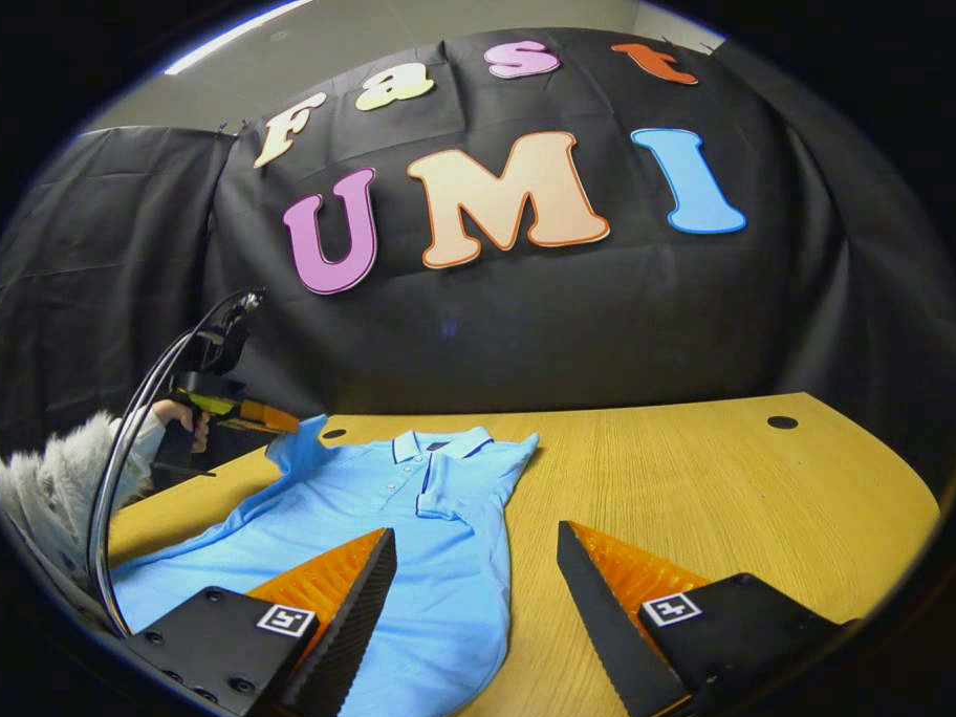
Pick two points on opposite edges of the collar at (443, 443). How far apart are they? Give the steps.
Real size ~ 16.9 cm
Endpoints: (392, 448), (491, 439)
Size in pixels = sqrt((491 - 392)**2 + (448 - 439)**2) = 99 px
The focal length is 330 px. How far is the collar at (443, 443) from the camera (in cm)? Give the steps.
Distance from the camera = focal length * real size / size in pixels = 330 * 16.9 / 99 = 56.3 cm
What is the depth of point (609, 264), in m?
0.538
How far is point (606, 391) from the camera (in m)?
0.618
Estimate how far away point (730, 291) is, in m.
0.468
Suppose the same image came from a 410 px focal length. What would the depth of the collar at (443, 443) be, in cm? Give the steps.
Distance from the camera = focal length * real size / size in pixels = 410 * 16.9 / 99 = 70.0 cm
